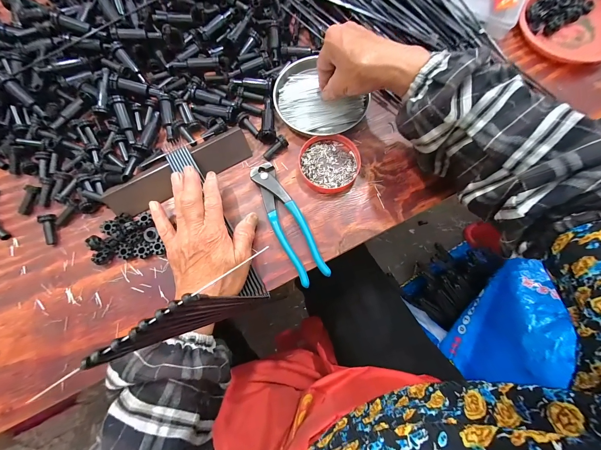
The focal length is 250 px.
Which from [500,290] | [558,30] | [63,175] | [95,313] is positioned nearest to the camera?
[95,313]

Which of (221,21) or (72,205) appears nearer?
(72,205)

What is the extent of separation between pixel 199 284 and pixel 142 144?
0.21 m

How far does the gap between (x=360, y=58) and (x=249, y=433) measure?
557 millimetres

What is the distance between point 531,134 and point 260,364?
526mm

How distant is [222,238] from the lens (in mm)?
276

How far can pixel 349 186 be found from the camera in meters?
0.34

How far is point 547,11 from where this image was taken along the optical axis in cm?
39.5

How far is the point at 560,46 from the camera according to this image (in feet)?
1.31

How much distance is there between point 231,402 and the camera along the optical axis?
443 mm

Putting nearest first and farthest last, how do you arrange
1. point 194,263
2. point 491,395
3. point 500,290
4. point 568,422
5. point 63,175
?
point 568,422
point 491,395
point 194,263
point 63,175
point 500,290

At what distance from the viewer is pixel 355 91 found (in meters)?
0.29

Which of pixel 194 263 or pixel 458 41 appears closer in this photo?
pixel 194 263

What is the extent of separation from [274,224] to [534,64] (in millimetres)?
468

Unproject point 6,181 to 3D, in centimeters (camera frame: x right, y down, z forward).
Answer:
(-41.2, -6.0, 35.5)

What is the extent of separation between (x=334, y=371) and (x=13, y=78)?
2.161ft

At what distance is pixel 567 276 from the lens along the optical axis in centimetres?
19.4

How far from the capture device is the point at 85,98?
1.144 feet

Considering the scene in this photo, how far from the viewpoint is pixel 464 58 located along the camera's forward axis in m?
0.22

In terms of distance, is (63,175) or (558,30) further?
(558,30)

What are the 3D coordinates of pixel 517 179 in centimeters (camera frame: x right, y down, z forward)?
(18.2, -3.8, 21.4)

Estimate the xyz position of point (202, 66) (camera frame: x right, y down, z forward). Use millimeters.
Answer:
(-143, -232, 372)

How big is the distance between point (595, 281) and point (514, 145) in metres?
0.12
